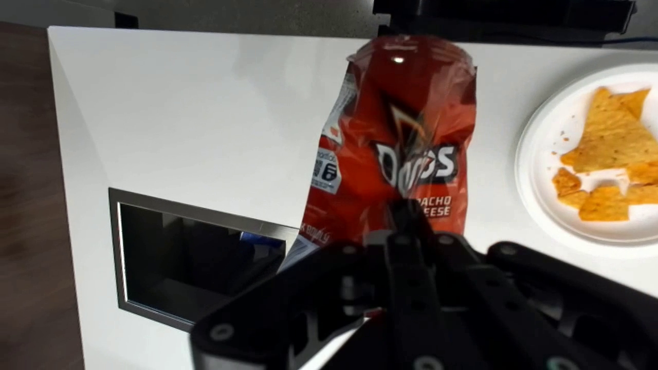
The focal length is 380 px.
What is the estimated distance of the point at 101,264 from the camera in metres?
0.56

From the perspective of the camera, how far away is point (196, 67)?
1.387ft

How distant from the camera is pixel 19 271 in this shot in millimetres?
515

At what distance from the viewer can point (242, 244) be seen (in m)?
0.46

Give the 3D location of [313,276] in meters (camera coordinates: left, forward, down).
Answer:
(0.005, 0.105, 0.025)

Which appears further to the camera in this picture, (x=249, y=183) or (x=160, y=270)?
(x=160, y=270)

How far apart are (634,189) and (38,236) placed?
694 millimetres

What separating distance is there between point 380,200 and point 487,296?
7.7 centimetres

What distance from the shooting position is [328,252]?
118 mm

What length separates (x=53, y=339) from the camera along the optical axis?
581 mm

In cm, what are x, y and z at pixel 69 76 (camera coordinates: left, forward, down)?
(34.6, 49.6, -14.5)

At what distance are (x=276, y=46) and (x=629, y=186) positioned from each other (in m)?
0.33

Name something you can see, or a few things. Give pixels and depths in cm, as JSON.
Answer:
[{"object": "plate", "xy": [529, 169], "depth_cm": 31.1}]

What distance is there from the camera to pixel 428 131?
0.16 m

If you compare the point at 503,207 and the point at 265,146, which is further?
the point at 265,146

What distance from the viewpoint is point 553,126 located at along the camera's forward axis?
0.30 meters

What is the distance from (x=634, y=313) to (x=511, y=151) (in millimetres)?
253

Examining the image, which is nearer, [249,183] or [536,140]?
[536,140]
